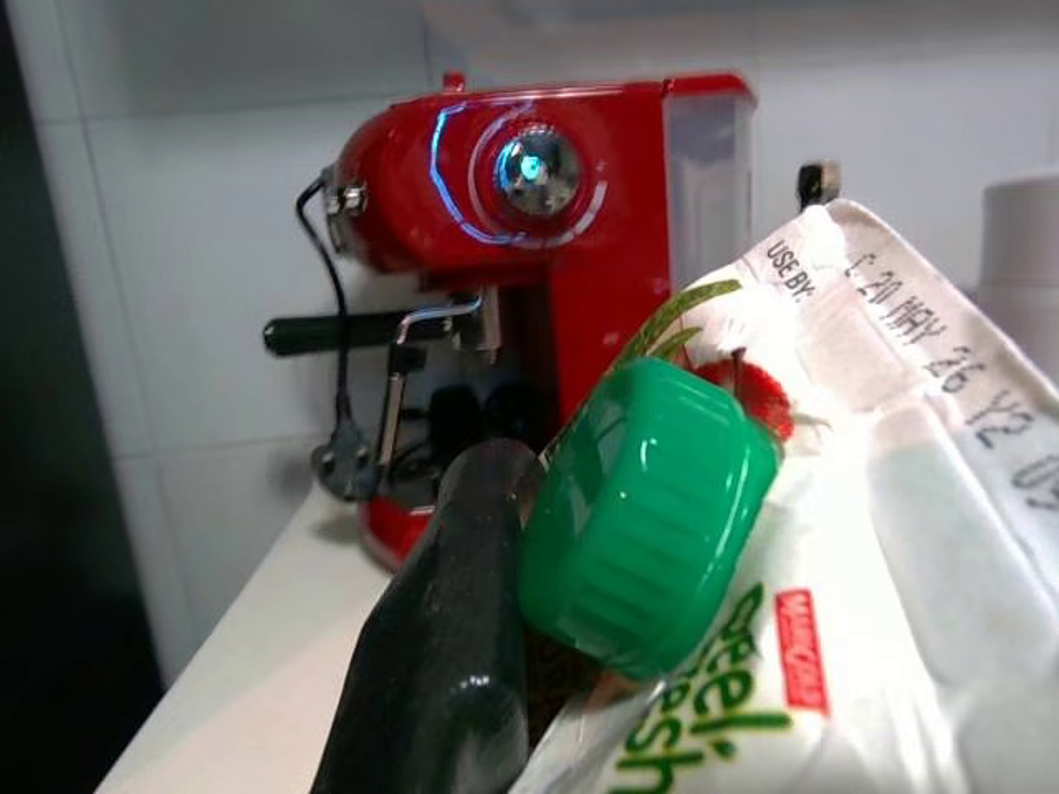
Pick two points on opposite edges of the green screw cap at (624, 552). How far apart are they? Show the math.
Physical size ≈ 2.8 cm
Opposite edges: (578, 647), (710, 382)
Size in pixels = √((710 - 578)² + (647 - 382)²) = 296 px
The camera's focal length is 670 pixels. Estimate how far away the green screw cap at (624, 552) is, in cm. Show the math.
Distance from the camera = focal length · physical size / size in pixels = 670 · 2.8 / 296 = 6.3 cm
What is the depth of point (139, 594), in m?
0.540
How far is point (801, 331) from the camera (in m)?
0.070
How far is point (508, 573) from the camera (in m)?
0.066
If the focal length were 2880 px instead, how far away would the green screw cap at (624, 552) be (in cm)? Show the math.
Distance from the camera = focal length · physical size / size in pixels = 2880 · 2.8 / 296 = 27.2 cm
